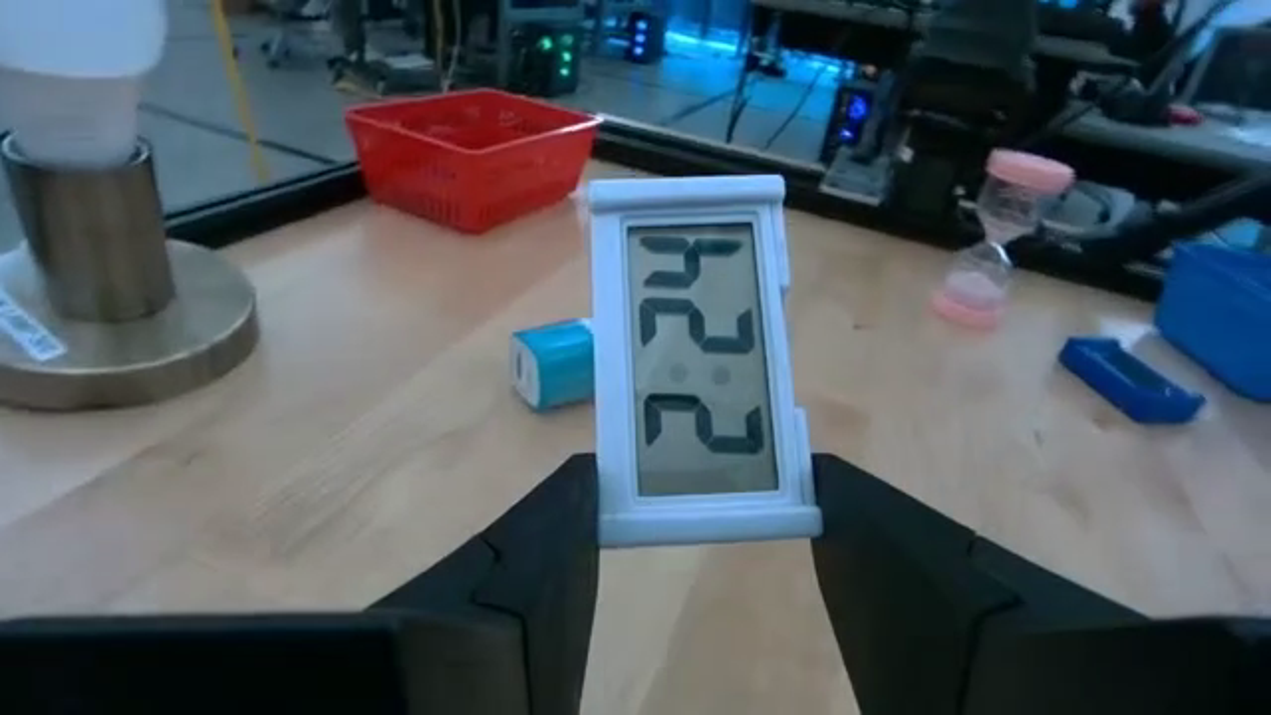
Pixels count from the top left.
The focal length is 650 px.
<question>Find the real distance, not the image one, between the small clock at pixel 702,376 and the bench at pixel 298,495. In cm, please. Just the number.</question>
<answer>16.5</answer>
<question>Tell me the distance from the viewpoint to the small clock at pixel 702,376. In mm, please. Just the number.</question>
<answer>104</answer>
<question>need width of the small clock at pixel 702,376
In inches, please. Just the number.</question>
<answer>1.3</answer>
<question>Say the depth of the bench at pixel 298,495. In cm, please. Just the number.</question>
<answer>20.9</answer>
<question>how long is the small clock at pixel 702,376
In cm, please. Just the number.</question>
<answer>5.9</answer>
